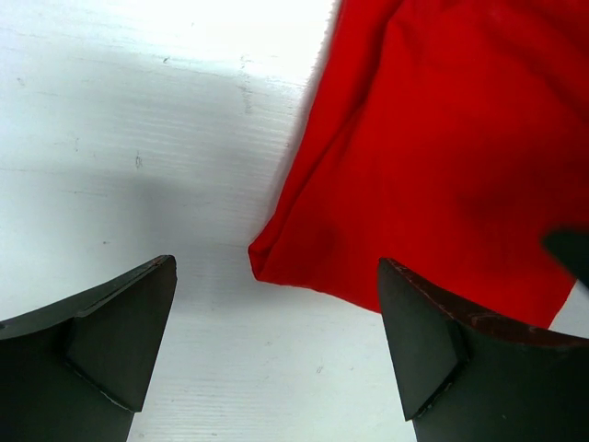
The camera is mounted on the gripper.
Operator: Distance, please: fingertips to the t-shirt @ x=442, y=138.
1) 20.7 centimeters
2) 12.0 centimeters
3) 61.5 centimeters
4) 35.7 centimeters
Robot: 2
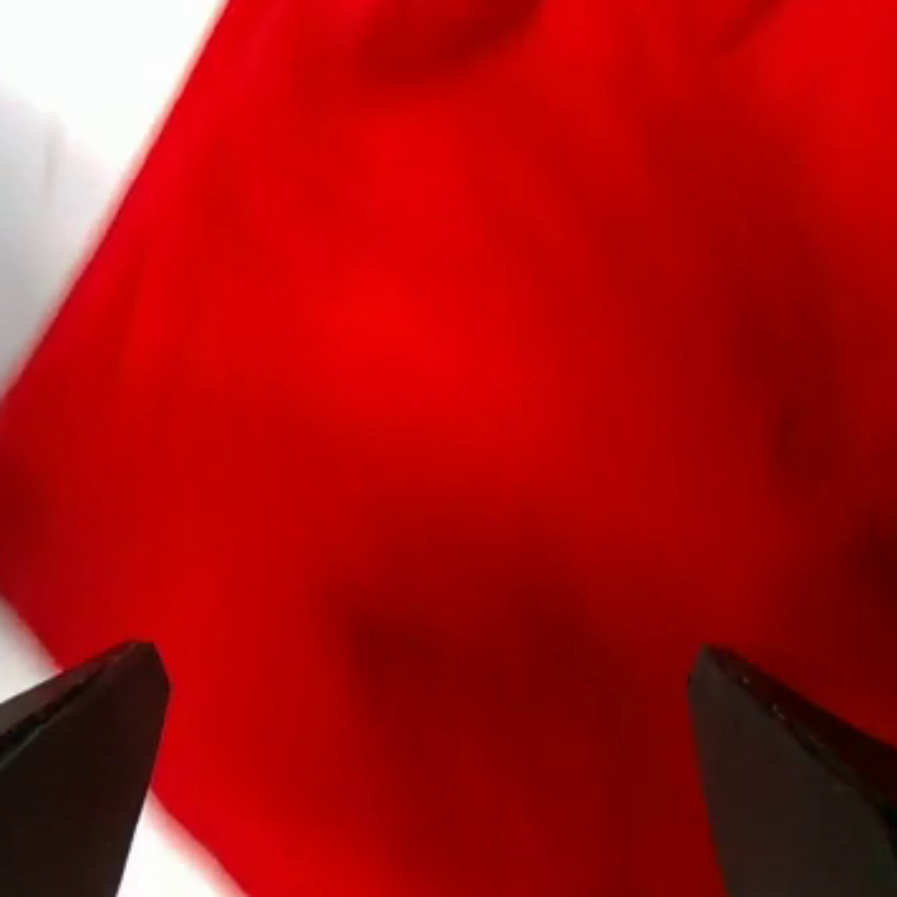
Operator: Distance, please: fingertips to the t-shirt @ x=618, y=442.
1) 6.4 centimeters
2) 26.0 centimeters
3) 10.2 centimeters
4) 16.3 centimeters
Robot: 1
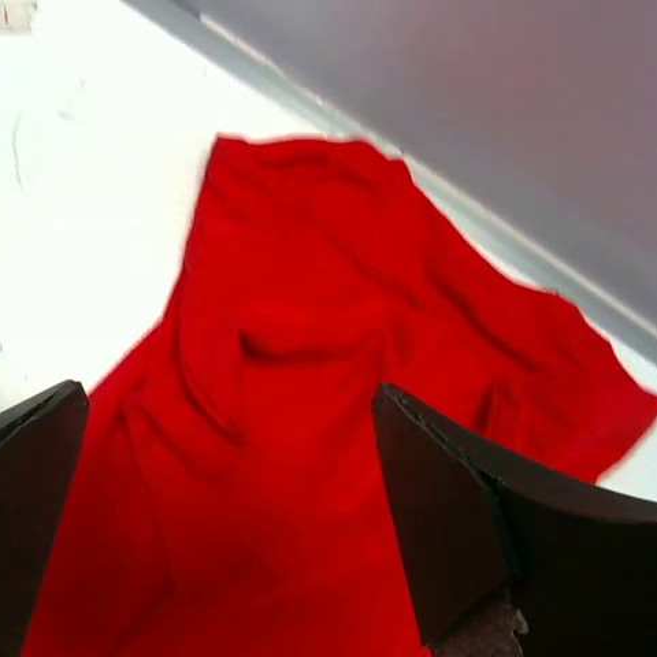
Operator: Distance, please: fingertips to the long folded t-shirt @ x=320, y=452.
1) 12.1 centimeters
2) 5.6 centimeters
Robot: 1
